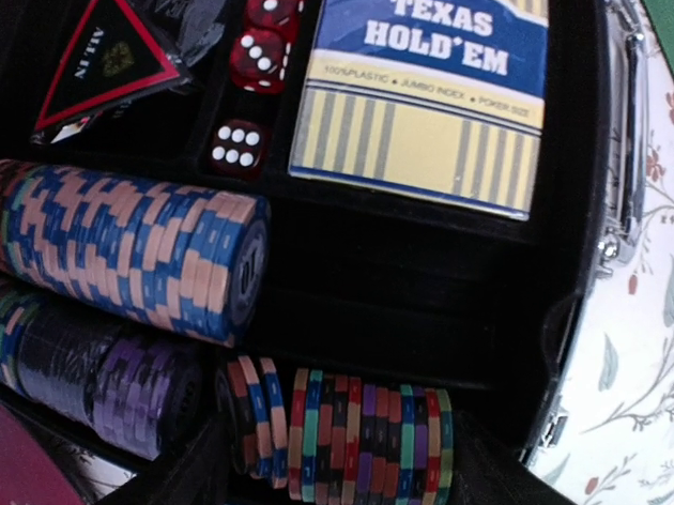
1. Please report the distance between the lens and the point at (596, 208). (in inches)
2.9 in
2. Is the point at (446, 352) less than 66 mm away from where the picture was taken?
no
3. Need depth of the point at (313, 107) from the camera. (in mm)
87 mm
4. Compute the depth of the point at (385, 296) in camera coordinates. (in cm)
10.7 cm
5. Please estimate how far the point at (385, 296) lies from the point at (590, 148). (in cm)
7.1 cm
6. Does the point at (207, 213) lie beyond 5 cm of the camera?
yes
